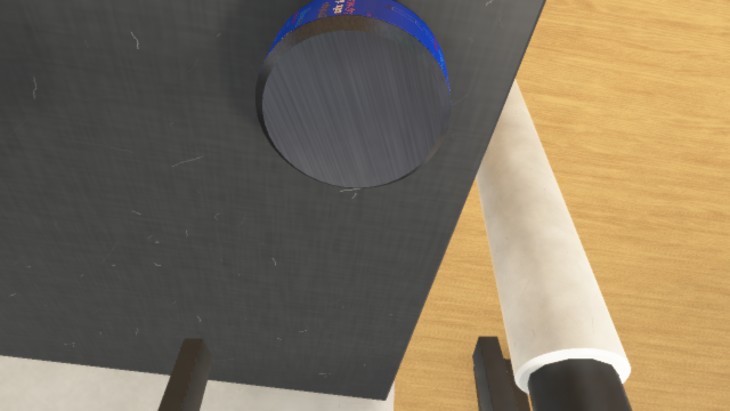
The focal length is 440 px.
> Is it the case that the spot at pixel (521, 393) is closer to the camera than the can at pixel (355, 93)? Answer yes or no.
No.
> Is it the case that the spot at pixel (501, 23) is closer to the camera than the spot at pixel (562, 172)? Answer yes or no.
Yes.
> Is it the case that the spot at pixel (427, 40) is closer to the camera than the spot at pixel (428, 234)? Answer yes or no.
Yes.
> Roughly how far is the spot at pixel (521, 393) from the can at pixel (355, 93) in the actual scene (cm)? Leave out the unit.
229
